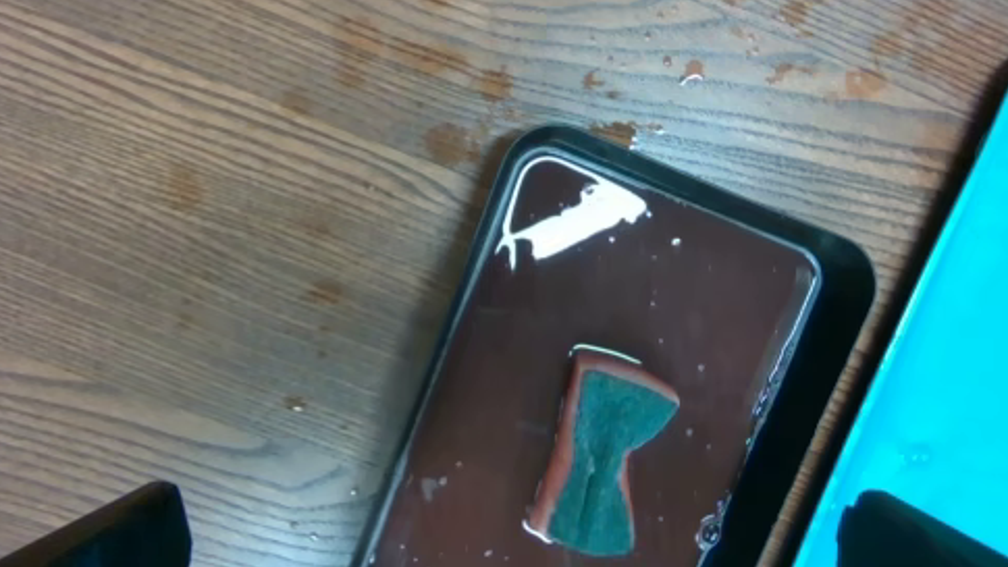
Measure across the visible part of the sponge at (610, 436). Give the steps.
True size: about 10.0 cm
Opposite edges: (578, 552), (630, 364)
Size in the image = sqrt((630 - 578)^2 + (552 - 364)^2) = 195 px
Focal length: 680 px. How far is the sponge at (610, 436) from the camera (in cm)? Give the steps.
Depth = focal length * true size / size in the image = 680 * 10.0 / 195 = 34.9 cm
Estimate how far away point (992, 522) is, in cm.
37.6
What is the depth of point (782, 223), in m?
0.34
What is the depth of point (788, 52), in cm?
34.1
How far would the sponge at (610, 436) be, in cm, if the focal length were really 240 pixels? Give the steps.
Depth = focal length * true size / size in the image = 240 * 10.0 / 195 = 12.3 cm
